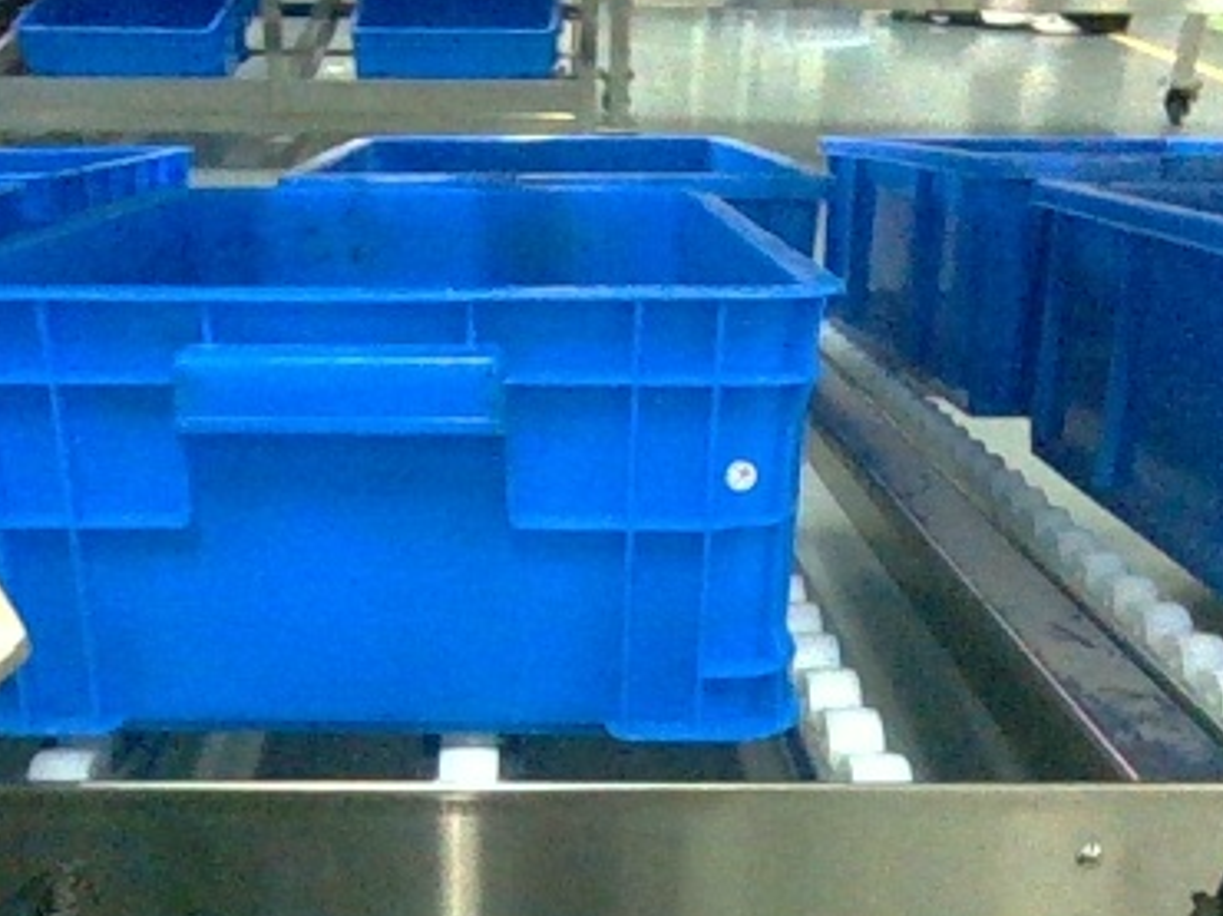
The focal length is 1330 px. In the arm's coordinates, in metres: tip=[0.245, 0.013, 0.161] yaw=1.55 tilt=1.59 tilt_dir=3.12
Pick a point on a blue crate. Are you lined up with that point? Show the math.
Blue crate: pixel (289, 458)
Going straight down, the gripper lands: below the picture
Error right in the picture ≈ -0.091 m
Error up in the picture ≈ 0.331 m
Picture right, in the arm's axes = (cos(yaw), sin(yaw)) = (cos(1.55), sin(1.55)) = (0.021, 1.000)
Picture up, in the arm's axes = (-sin(yaw), cos(yaw)) = (-1.000, 0.021)
Move = error right × picture right + error up × picture up = -0.091 × (0.021, 1.000) + 0.331 × (-1.000, 0.021) = (-0.333, -0.084) m
Goal = tip + move = (0.245, 0.013) + (-0.333, -0.084) = (-0.088, -0.071) m
Distance to move = √((-0.333)² + (-0.084)²) = 0.343 m
Lined up (within 0.02 m)? 0.343 ≥ 0.02, so no
